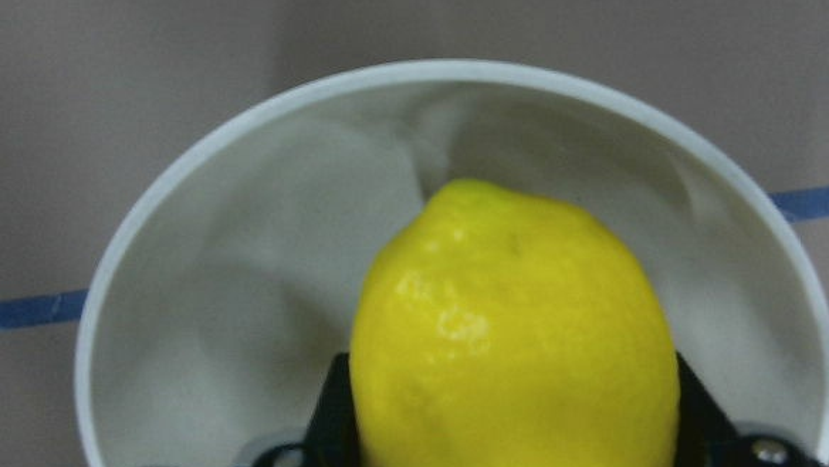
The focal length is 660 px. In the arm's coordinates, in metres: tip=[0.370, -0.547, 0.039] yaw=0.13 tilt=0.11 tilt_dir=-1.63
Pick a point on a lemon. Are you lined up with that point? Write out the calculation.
Lemon: pixel (515, 342)
Where the gripper would land: (498, 299)
Error right in the picture ≈ 0.001 m
Error up in the picture ≈ 0.028 m (as if seen from straight overhead; perspective puts the point's pixel below the landing spot)
Picture right, in the arm's axes = (cos(yaw), sin(yaw)) = (cos(0.13), sin(0.13)) = (0.992, 0.130)
Picture up, in the arm's axes = (-sin(yaw), cos(yaw)) = (-0.130, 0.992)
Move = error right * picture right + error up * picture up = 0.001 * (0.992, 0.130) + 0.028 * (-0.130, 0.992) = (-0.003, 0.028) m
Target = tip + move = (0.370, -0.547) + (-0.003, 0.028) = (0.367, -0.519) m
Length of the move = sqrt((-0.003)^2 + 0.028^2) = 0.028 m
Lined up (within 0.02 m)? 0.028 >= 0.02, so no
